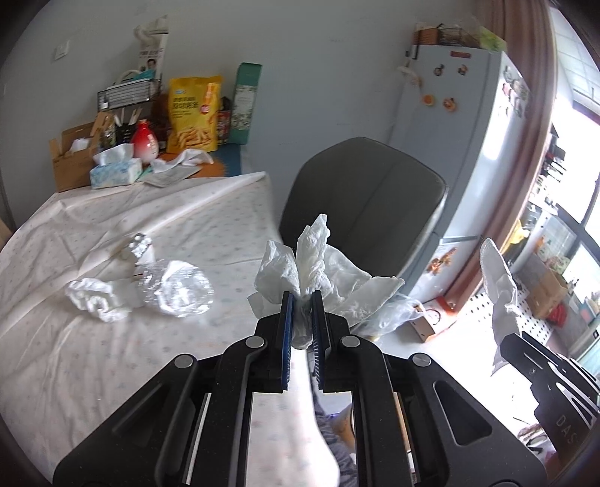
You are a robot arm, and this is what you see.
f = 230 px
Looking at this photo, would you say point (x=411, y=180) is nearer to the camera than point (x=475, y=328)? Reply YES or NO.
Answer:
YES
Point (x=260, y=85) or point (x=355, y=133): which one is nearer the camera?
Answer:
point (x=260, y=85)
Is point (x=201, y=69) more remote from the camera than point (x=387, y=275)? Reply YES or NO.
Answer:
YES
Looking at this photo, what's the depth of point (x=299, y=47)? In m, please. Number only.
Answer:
0.745
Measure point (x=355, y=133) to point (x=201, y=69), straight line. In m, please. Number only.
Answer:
0.796
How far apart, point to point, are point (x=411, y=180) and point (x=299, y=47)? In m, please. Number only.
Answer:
0.793
